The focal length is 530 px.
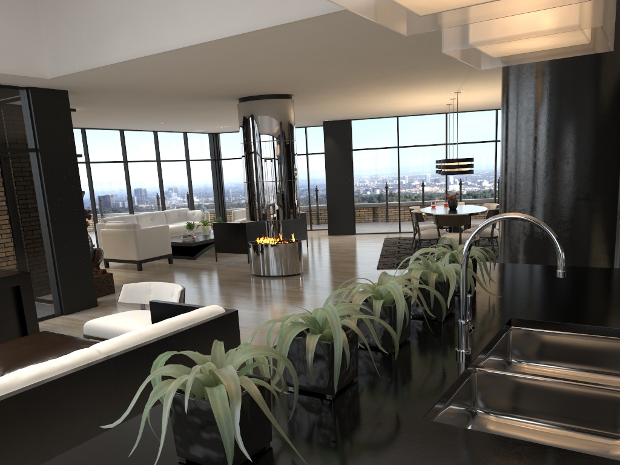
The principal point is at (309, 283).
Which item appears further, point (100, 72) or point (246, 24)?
point (100, 72)

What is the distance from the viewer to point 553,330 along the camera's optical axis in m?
1.86

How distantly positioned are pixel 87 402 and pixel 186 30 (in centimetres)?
342

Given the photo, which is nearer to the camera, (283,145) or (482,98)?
(283,145)

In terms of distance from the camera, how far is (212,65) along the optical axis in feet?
18.1

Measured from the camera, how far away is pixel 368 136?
12689 mm

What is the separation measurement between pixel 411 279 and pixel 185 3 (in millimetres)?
3848

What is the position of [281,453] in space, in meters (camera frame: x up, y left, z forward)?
(-0.35, 0.06, 1.09)

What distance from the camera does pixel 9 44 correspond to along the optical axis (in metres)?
5.40

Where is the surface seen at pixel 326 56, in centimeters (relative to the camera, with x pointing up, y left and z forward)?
(229, -16, 540)

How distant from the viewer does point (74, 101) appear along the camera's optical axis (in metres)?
7.46

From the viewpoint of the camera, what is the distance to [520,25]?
1895 mm

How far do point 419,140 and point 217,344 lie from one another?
12.2 m

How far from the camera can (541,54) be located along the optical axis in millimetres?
2350

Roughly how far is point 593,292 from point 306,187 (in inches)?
494

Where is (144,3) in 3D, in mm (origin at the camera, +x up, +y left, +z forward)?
(2529, 1494, 4821)

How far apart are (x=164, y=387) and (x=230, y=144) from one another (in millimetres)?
14223

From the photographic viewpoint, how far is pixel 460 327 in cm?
156

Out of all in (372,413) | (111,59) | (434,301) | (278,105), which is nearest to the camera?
(372,413)

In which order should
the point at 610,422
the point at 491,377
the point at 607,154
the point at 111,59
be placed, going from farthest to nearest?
the point at 111,59 → the point at 607,154 → the point at 491,377 → the point at 610,422

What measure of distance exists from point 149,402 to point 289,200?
7304 millimetres

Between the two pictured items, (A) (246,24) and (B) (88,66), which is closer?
(A) (246,24)

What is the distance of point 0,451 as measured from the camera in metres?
2.28
